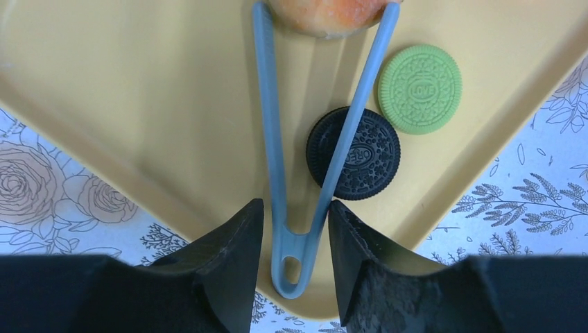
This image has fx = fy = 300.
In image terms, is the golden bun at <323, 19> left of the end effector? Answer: nope
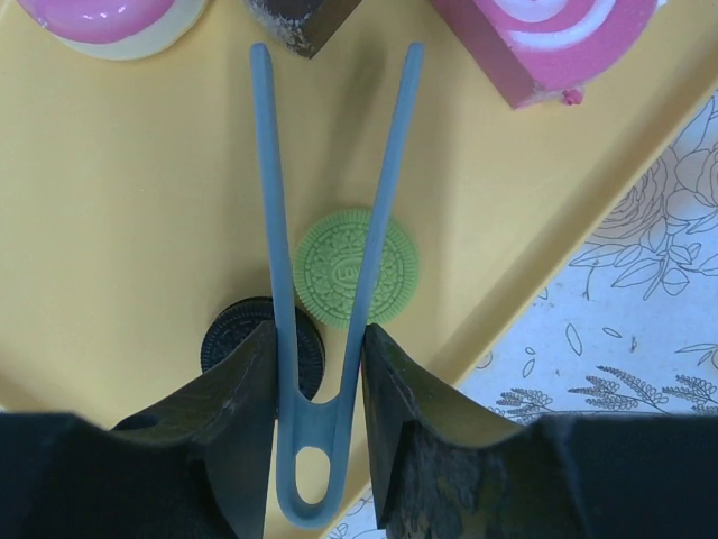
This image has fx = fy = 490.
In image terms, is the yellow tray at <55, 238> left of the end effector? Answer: yep
